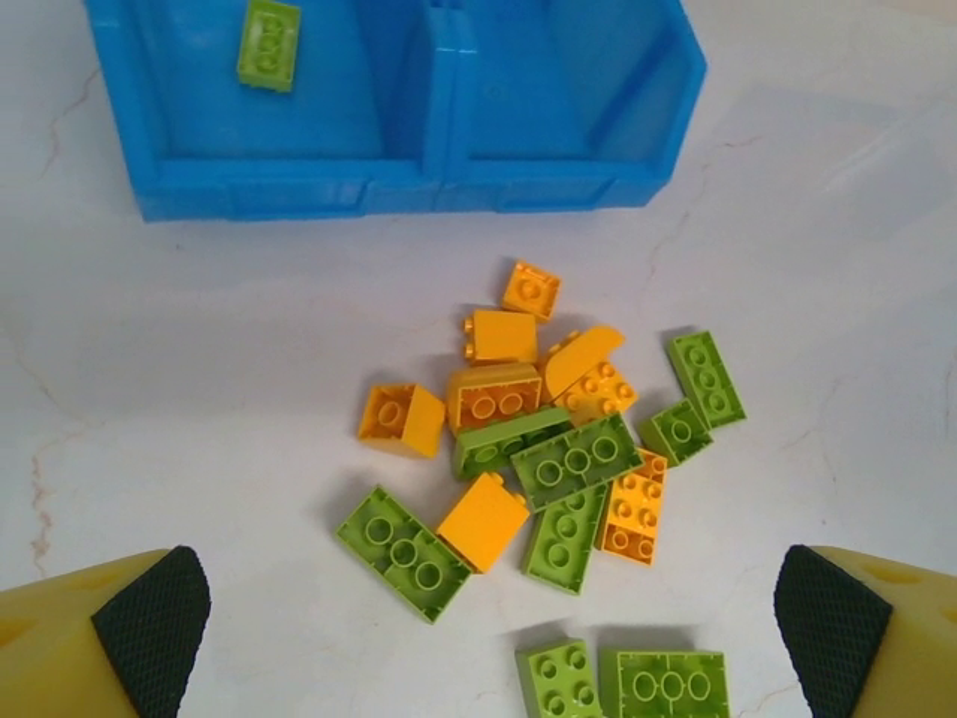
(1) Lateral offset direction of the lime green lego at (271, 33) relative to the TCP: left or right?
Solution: left
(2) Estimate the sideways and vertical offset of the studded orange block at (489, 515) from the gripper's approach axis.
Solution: Right by 2 mm, then down by 123 mm.
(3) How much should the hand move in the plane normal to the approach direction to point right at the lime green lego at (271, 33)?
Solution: Left by 135 mm, then up by 97 mm.
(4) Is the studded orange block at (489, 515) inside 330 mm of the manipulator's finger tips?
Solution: Yes.
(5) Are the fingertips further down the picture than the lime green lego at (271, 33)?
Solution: Yes.
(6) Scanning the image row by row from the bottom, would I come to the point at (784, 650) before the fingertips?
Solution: Yes.
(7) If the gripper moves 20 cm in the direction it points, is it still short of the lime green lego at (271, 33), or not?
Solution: Yes.
